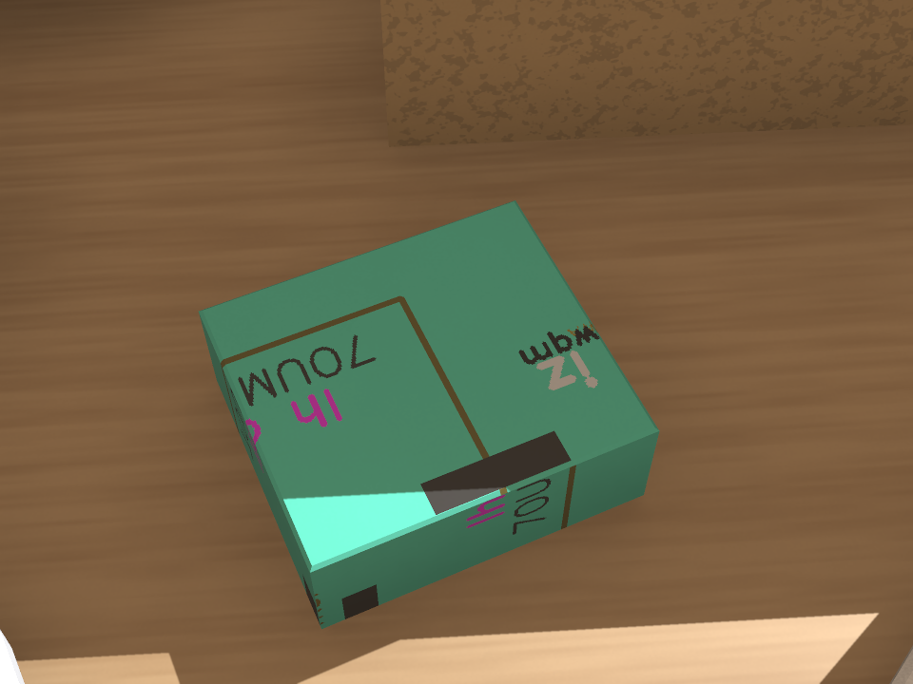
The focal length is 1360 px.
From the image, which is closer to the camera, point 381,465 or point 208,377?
point 381,465

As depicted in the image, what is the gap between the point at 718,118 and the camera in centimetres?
36.2

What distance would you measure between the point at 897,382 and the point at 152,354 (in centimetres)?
17.8

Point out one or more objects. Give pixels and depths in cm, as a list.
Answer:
- box (426, 408): 28.2 cm

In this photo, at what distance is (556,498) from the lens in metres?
0.285

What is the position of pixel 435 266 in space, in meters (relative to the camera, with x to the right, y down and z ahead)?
(-0.005, -0.017, 0.304)

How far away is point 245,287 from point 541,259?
79 mm

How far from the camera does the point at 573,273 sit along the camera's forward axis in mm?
340

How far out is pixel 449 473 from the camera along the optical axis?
274 millimetres

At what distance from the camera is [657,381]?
12.67 inches

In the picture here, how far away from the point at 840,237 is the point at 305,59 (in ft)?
0.507

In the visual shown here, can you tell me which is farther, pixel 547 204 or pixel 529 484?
pixel 547 204

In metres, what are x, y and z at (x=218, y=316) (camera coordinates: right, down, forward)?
(-0.052, -0.005, 0.296)

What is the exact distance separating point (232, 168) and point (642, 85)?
0.360 ft

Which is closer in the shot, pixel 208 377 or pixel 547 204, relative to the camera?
pixel 208 377

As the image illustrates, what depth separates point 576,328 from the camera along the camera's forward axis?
0.294 meters

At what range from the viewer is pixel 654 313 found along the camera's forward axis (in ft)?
1.092

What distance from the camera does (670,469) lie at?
1.011 ft
